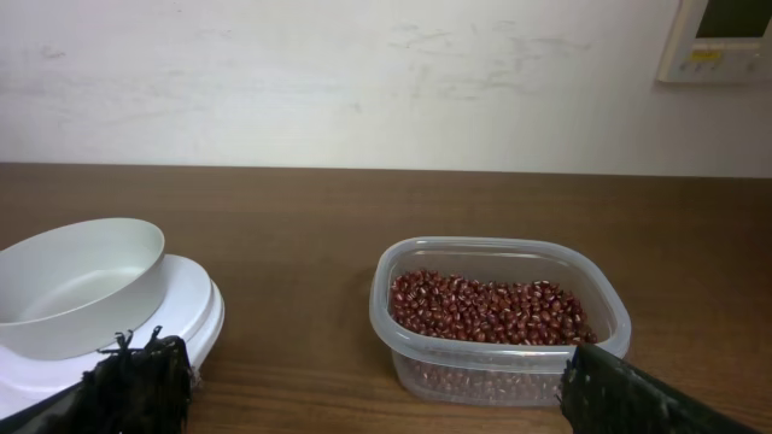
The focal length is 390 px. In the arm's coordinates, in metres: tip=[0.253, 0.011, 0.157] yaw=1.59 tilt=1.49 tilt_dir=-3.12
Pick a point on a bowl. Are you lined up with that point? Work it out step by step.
Bowl: at (81, 287)
Where the gripper would land, going straight down: below the picture
Offset right in the picture ≈ -0.248 m
Offset up in the picture ≈ 0.179 m
Picture right, in the arm's axes = (cos(yaw), sin(yaw)) = (cos(1.59), sin(1.59)) = (-0.019, 1.000)
Picture up, in the arm's axes = (-sin(yaw), cos(yaw)) = (-1.000, -0.019)
Move = offset right × picture right + offset up × picture up = -0.248 × (-0.019, 1.000) + 0.179 × (-1.000, -0.019) = (-0.174, -0.251) m
New position = tip + move = (0.253, 0.011) + (-0.174, -0.251) = (0.079, -0.240) m
Distance to move = √((-0.174)² + (-0.251)²) = 0.305 m
Lined up (within 0.02 m)? 0.305 ≥ 0.02, so no
